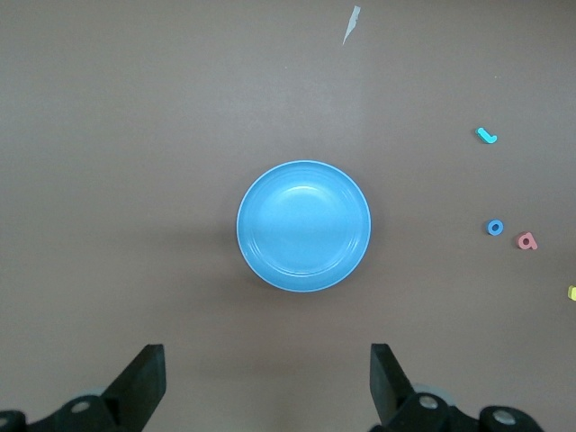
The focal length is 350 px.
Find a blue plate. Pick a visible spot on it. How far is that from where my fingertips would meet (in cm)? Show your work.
Where the fingertips would meet: pixel (268, 351), depth ≈ 16.4 cm
Blue plate: pixel (302, 224), depth ≈ 53.2 cm
Forward = object depth - fingertip depth = 53.2 - 16.4 = 36.8 cm
Right of the fingertips ≈ 2.9 cm
Down from the fingertips ≈ -5.5 cm
Total distance = √(forward² + right² + down²) = √(36.8² + 2.9² + (-5.5)²) = 37.3 cm
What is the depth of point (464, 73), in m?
0.510
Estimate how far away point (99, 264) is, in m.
0.534
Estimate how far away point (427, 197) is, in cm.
53.8
